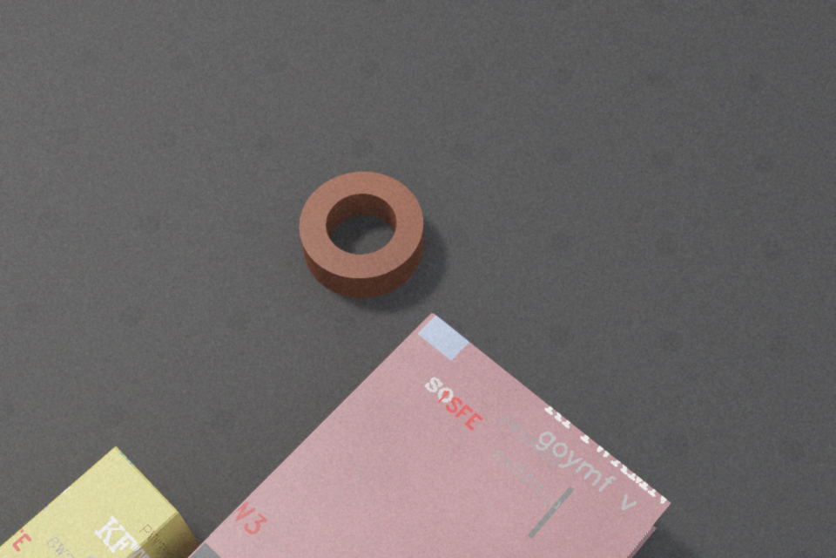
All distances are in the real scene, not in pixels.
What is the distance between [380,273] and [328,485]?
0.104 m

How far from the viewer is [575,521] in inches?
17.27

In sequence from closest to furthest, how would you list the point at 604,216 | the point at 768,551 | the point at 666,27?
the point at 768,551 < the point at 604,216 < the point at 666,27

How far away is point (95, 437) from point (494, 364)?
174mm

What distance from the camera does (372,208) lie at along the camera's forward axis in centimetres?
53.9

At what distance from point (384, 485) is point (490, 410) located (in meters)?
0.052

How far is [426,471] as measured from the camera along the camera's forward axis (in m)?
0.449

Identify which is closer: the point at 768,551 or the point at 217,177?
the point at 768,551

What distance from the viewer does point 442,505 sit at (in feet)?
1.451

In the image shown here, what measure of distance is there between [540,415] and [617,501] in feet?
0.147

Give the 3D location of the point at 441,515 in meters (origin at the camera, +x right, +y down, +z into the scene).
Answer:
(0.009, 0.090, 0.440)

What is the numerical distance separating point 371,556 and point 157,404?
127 mm

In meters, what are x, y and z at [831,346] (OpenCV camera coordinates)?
(0.182, 0.030, 0.509)

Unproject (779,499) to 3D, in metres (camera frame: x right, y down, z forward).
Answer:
(0.149, 0.091, 0.477)

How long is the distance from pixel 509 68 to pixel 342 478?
0.241 meters

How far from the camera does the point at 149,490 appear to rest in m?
0.435

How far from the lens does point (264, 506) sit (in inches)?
17.45

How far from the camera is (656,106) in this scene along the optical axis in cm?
57.2

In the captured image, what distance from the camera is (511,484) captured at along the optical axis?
17.56 inches

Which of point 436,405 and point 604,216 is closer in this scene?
point 436,405

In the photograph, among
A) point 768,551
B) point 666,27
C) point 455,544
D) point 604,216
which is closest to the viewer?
point 455,544

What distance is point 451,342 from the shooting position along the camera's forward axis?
1.558ft

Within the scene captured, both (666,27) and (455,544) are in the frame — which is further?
(666,27)
